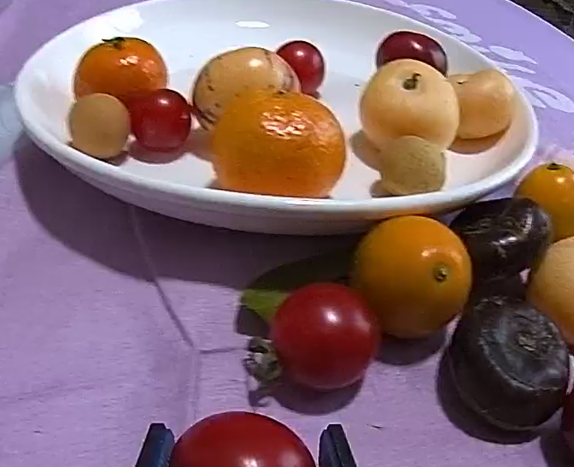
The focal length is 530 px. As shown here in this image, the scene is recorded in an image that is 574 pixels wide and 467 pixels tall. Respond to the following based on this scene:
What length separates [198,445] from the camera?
0.103 meters

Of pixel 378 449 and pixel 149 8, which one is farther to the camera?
pixel 149 8

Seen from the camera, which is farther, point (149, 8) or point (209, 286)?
point (149, 8)

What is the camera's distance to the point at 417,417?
145 mm

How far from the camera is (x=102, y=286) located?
0.173 metres

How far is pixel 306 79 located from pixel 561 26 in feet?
5.155

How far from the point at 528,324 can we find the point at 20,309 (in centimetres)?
16.7

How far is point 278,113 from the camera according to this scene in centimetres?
17.5

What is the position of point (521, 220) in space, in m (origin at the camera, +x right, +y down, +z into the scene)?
(0.081, -0.006, 0.169)

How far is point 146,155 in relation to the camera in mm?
221

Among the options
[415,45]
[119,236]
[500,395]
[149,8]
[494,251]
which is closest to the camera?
[500,395]

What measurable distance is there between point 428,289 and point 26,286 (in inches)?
5.31

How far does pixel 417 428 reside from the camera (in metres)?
0.142

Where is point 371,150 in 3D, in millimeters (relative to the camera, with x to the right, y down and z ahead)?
(40, -39, 241)

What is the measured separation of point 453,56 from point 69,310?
10.30 inches

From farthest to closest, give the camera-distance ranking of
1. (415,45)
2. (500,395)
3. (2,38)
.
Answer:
(2,38) → (415,45) → (500,395)

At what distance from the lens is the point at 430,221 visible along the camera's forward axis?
6.24 inches

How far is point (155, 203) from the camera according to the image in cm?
16.9

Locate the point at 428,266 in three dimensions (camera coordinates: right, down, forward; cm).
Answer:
(4.0, 0.9, 14.4)

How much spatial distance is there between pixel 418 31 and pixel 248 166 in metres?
0.215

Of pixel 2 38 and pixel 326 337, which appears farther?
pixel 2 38

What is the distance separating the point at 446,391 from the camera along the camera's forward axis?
0.501 feet

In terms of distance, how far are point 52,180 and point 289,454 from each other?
172 mm
